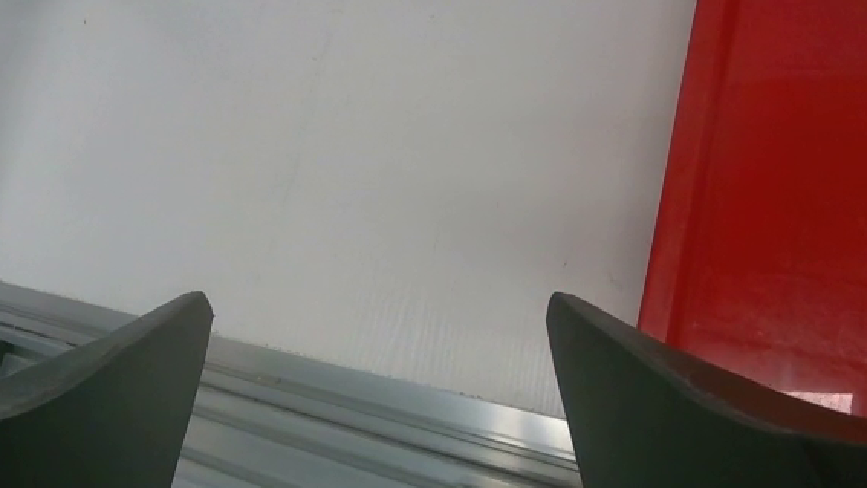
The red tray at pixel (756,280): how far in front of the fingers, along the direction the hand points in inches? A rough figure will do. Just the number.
4
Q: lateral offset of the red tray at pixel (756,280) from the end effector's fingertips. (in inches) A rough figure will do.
right 8
